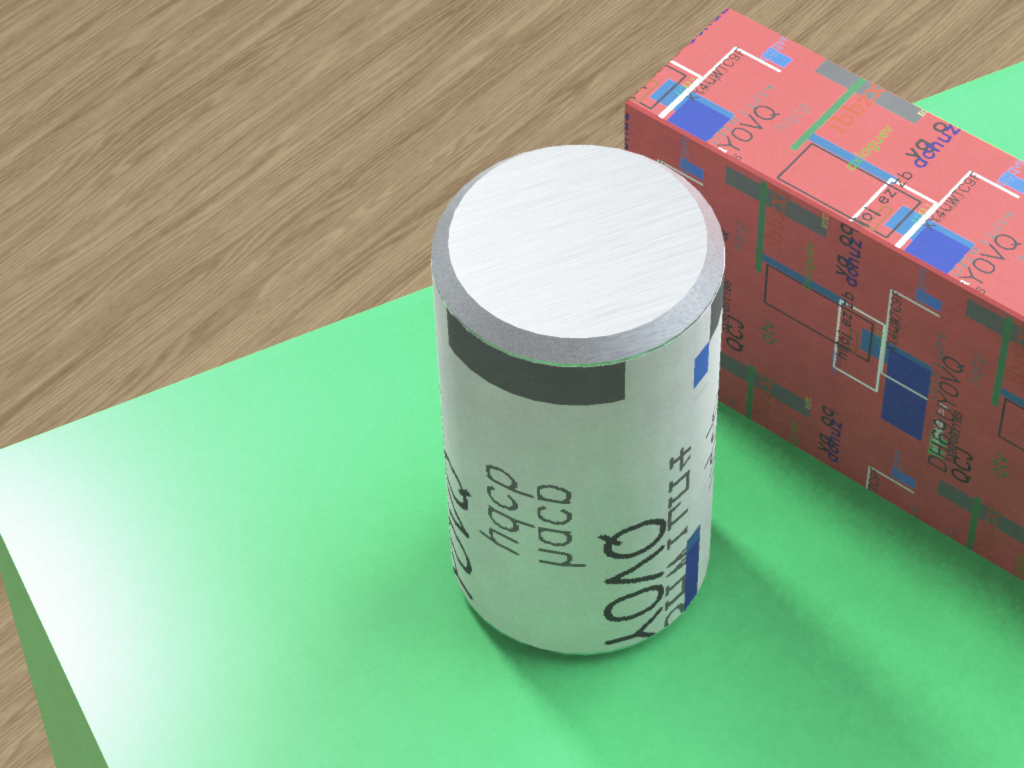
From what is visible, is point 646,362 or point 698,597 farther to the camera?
point 698,597

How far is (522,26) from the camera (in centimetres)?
268.0

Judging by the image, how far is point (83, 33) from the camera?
2688mm

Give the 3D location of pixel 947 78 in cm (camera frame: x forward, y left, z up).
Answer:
(262.3, -40.4, 28.4)

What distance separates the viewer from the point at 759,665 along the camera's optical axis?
0.704 m

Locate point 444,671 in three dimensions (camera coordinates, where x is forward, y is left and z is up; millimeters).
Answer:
(705, 17, -72)

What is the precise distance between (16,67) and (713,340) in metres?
2.106

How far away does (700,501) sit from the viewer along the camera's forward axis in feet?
2.235

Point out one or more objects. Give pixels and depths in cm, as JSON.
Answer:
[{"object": "can", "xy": [579, 393], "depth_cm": 62.2}]

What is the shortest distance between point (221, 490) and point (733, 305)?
143 mm

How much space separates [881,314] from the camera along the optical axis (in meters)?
0.684

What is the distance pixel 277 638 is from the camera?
0.713 meters

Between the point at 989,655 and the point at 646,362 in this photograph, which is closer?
the point at 646,362

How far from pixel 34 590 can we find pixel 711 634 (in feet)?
0.568

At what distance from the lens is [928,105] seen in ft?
2.708

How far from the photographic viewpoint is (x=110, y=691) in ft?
2.309

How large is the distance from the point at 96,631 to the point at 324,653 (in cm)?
5.9
